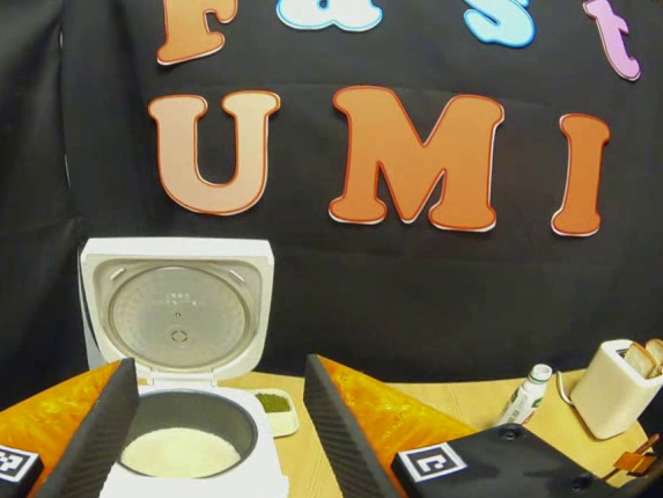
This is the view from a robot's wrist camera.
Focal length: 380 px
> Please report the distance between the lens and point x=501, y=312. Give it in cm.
~75.5 cm.
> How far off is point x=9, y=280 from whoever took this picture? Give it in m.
~0.603 m.
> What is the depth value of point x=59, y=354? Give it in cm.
~78.3 cm.
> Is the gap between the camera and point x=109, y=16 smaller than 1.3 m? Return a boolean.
True
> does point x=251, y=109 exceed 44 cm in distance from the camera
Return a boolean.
True
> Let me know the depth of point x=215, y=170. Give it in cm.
~76.3 cm.
